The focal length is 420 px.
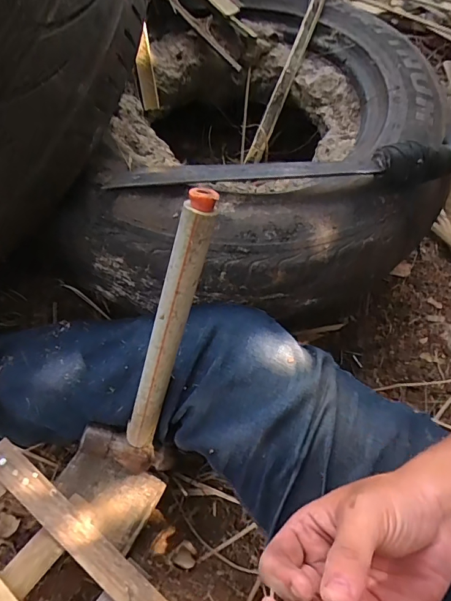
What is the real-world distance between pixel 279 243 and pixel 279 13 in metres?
0.503

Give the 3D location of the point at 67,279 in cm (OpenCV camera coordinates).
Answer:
(-22.9, -3.0, 61.2)

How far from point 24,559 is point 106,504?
3.18 inches

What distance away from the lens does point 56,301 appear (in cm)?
60.2

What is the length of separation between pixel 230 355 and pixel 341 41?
555 millimetres

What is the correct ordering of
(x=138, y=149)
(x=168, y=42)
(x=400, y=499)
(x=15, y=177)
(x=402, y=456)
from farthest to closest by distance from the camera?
(x=168, y=42), (x=138, y=149), (x=15, y=177), (x=402, y=456), (x=400, y=499)

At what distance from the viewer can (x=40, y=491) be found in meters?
0.399

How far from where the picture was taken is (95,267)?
0.474m

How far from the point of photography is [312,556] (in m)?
0.243

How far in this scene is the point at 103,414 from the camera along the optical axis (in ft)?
1.391

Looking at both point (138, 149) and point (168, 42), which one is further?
point (168, 42)

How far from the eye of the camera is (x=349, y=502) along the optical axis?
0.234 m

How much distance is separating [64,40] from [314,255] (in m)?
0.288

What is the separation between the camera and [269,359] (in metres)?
0.389

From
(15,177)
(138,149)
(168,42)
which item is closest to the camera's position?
(15,177)

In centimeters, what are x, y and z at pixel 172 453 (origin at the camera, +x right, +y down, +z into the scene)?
(-5.4, 15.6, 43.2)

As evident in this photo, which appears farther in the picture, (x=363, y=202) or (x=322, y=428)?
(x=363, y=202)

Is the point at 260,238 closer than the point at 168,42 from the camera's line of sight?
Yes

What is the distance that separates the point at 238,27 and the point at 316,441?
603 mm

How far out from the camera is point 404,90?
22.11 inches

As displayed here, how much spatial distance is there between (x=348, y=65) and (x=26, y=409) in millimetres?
637

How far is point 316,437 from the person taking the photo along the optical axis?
0.365 meters

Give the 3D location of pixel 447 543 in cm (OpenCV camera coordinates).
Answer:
(12.8, 14.0, 24.4)
